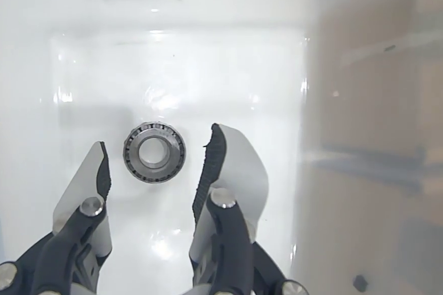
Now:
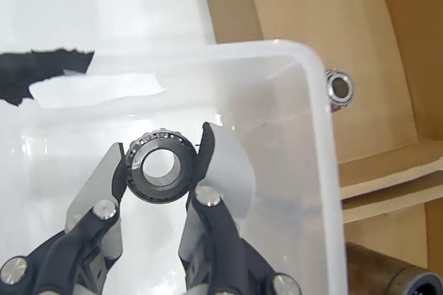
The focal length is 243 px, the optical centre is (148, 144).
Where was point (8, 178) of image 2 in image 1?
[33, 97]
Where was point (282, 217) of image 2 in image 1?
[394, 175]
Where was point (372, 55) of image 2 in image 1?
out of view
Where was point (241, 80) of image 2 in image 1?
out of view
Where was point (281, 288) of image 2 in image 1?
on the gripper
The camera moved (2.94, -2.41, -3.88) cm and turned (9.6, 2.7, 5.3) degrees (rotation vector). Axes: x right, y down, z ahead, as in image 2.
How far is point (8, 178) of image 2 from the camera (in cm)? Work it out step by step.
Match in image 1: (33, 97)
Lens distortion: small
With the camera's turn undone = (33, 97) rotated by (-9.6, -2.7, -5.3) degrees = (18, 149)
Parallax in y = 149 − 178 = -29 px
Pixels from centre = 149 − 144 = 5 px
Depth = (focal length × move down − pixels from centre × move ahead) / parallax = (243 × (-2.41) − 5 × (-3.88)) / (-29) = (-585.63 − (-19.4)) / (-29) = -566.23 / (-29) = 19.5 cm
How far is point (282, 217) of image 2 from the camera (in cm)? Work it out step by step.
Match in image 1: (394, 175)
Lens distortion: too large to triangulate
Depth by eye ≈ 14.7 cm
